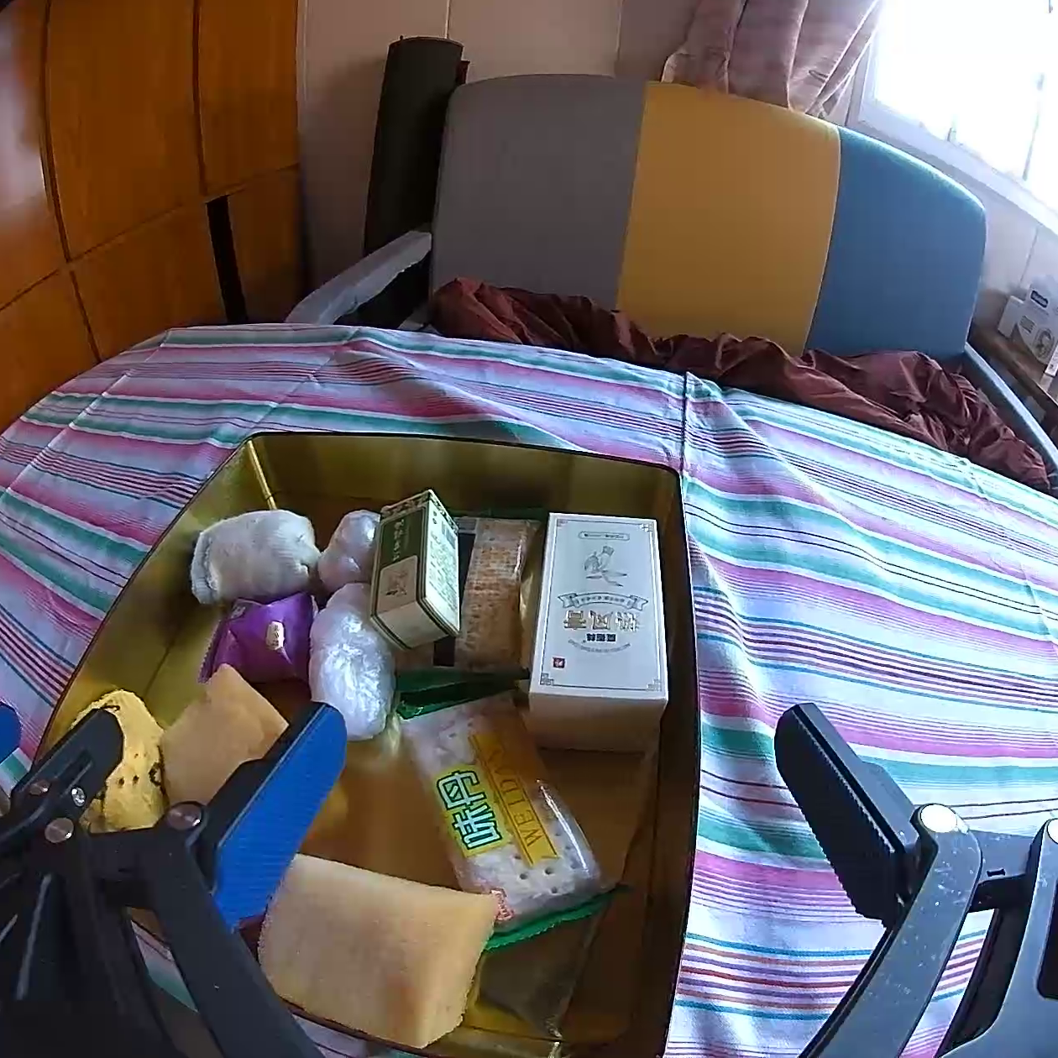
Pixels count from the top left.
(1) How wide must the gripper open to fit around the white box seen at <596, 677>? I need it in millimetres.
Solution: 50 mm or so.
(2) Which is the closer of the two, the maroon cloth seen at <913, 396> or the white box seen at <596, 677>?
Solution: The white box is closer to the camera.
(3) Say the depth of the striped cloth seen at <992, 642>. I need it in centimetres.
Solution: It's 27.5 cm away.
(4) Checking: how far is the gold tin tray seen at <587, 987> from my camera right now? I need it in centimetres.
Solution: Around 14.6 cm.
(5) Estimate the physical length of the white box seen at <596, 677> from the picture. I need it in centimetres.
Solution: Estimated 10.4 cm.
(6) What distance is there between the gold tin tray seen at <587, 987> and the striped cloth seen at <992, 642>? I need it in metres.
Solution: About 0.348 m.
